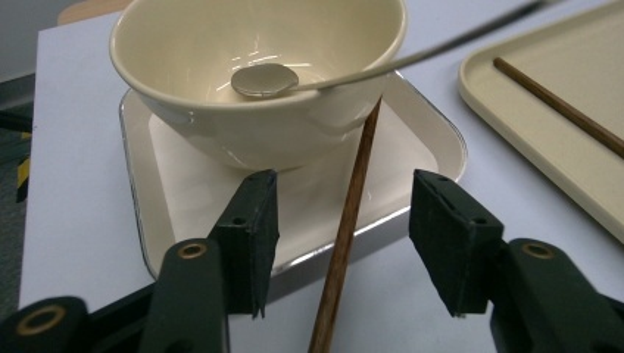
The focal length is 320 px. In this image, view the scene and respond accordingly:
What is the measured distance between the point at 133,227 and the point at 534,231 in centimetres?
18.7

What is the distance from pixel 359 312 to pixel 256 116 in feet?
0.28

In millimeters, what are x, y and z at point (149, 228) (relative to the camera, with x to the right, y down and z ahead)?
(-70, 22, 137)

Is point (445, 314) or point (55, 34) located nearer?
point (445, 314)

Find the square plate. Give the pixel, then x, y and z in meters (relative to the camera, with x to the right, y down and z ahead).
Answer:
(433, 140), at (0.063, -0.019, 0.166)

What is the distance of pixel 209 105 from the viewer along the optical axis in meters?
0.10

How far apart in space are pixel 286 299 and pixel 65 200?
0.422 feet

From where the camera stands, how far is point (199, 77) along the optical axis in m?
0.17

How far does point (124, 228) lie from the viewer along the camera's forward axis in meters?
0.15

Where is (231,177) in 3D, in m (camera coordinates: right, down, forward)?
(-0.041, 0.000, 0.164)

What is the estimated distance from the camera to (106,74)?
0.23 metres

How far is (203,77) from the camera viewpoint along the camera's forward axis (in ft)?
0.58

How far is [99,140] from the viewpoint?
18.9cm

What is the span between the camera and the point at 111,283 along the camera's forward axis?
139 millimetres

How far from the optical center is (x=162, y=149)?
0.585 feet

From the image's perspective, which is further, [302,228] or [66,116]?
[66,116]

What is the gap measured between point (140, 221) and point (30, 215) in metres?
0.08

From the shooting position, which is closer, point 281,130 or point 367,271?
point 281,130
